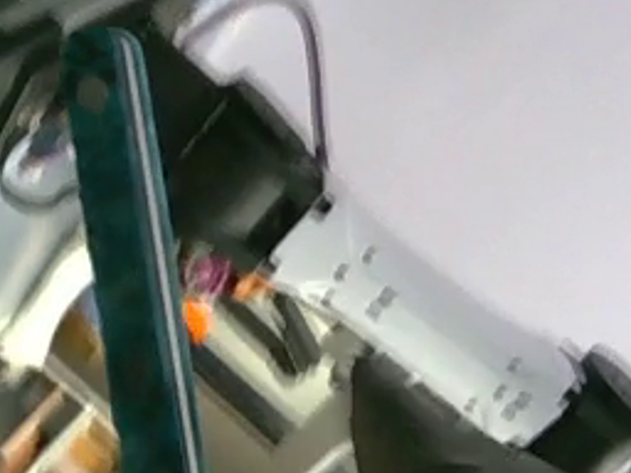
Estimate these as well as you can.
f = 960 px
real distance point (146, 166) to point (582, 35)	690 millimetres
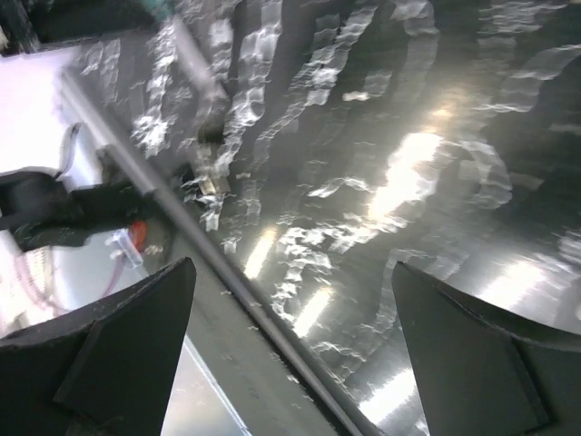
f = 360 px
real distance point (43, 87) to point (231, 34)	473 millimetres
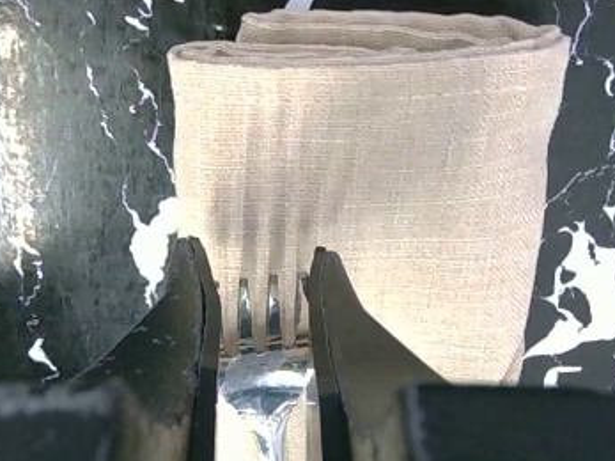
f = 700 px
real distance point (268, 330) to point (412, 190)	50 millimetres
